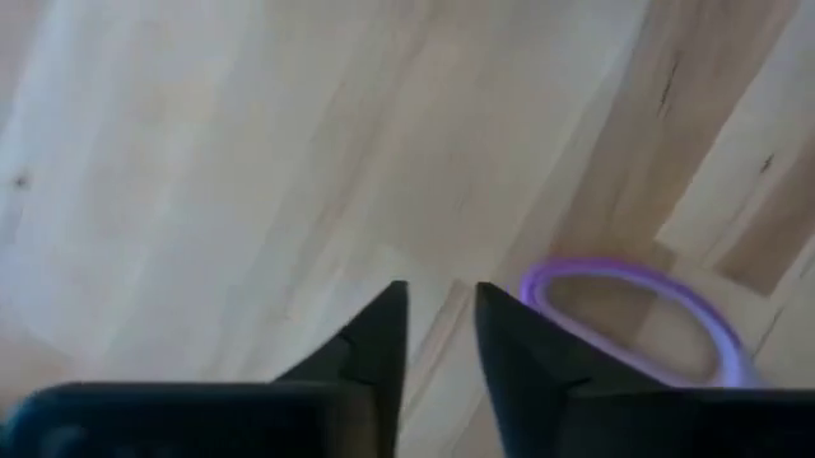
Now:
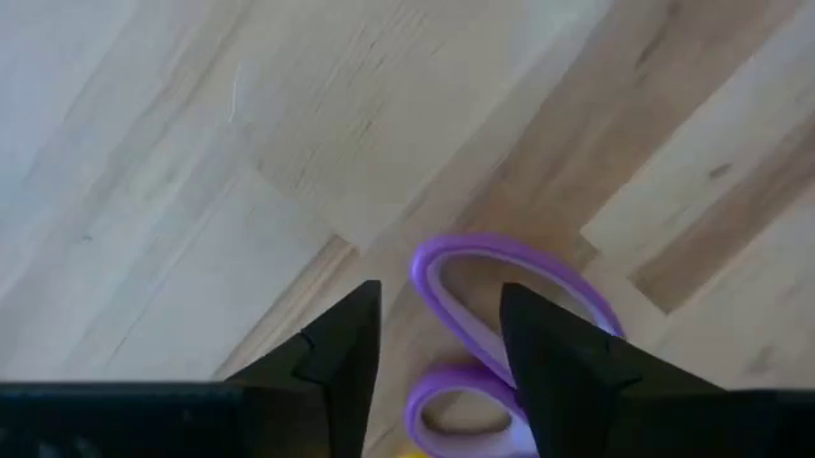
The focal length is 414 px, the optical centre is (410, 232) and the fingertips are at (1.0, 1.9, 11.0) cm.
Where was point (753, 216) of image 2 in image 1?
[809, 198]
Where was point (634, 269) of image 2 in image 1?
[717, 262]
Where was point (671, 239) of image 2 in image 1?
[742, 231]
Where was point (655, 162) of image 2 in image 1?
[702, 172]
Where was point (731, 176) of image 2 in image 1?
[776, 169]
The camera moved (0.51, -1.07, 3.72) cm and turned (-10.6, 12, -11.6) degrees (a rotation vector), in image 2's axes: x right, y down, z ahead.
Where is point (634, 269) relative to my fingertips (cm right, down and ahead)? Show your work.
Match in image 1: (717, 262)
Lens distortion: small
Corrected for the turn = (717, 262) rotated by (10.6, -12, 11.6) degrees = (595, 232)
Shift in x = 595 - 634 = -39 px
Pixels from centre = 595 - 410 = 185 px
Depth = (focal length · move right - pixels from centre · move ahead) / shift = (414 · 0.51 - 185 · 3.72) / (-39) = (211.14 - 688.2) / (-39) = -477.06 / (-39) = 12.2 cm
Right of the camera = (x - centre x) · depth / focal length = (634 - 410) · 12.2 / 414 = 6.6 cm
Down from the camera = (y - centre y) · depth / focal length = (269 - 232) · 12.2 / 414 = 1.1 cm
From the fingertips = (right, down, depth) - fingertips = (6.6, 1.1, 12.2) - (1.0, 1.9, 11.0) = (5.6, -0.8, 1.2) cm
Is that point where the fingertips would close? no
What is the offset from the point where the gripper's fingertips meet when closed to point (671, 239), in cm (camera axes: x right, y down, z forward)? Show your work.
Match in image 1: (742, 231)
Lens distortion: small
Corrected for the turn = (742, 231) rotated by (10.6, -12, 11.6) degrees = (621, 210)
Shift in x = 621 - 671 = -50 px
Pixels from centre = 621 - 410 = 211 px
Depth = (focal length · move right - pixels from centre · move ahead) / shift = (414 · 0.51 - 211 · 3.72) / (-50) = (211.14 - 784.92) / (-50) = -573.78 / (-50) = 11.5 cm
Right of the camera = (x - centre x) · depth / focal length = (671 - 410) · 11.5 / 414 = 7.2 cm
Down from the camera = (y - centre y) · depth / focal length = (239 - 232) · 11.5 / 414 = 0.2 cm
From the fingertips = (right, down, depth) - fingertips = (7.2, 0.2, 11.5) - (1.0, 1.9, 11.0) = (6.2, -1.7, 0.5) cm
Is that point where the fingertips would close? no
